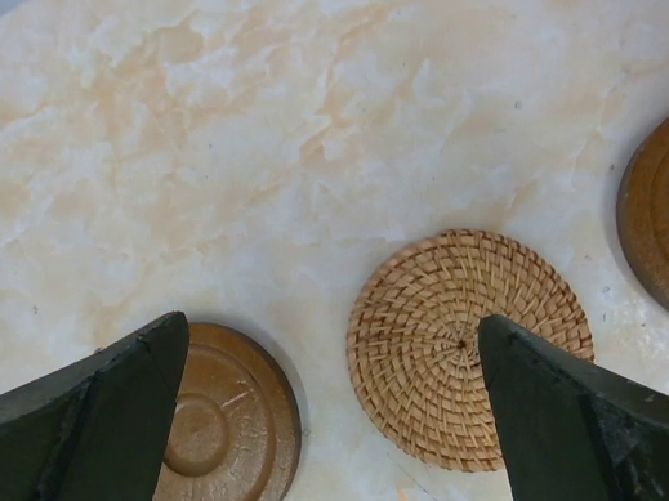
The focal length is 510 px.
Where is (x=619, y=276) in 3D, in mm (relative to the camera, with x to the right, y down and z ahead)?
(125, 11, 220)

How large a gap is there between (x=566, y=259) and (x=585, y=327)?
31 mm

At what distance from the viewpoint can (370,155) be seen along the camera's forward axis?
252 mm

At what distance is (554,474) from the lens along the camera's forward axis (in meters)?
0.098

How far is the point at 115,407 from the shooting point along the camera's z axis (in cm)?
10.1

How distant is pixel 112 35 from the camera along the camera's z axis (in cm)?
29.6

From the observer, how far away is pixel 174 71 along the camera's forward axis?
28.3 cm

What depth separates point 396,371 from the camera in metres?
0.231

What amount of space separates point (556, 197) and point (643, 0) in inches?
3.94

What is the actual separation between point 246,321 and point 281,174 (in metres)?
0.077

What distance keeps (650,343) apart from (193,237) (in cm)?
22.1

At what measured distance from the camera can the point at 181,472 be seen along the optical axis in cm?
24.5

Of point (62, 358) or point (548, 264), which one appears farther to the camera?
point (62, 358)

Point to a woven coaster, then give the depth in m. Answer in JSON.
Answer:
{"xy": [467, 348], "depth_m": 0.225}

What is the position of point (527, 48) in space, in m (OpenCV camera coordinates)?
(0.092, -0.097, 0.242)

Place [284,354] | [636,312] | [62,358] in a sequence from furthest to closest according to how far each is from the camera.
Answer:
1. [62,358]
2. [284,354]
3. [636,312]

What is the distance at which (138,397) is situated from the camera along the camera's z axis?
4.44 inches

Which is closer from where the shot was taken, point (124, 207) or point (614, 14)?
point (614, 14)
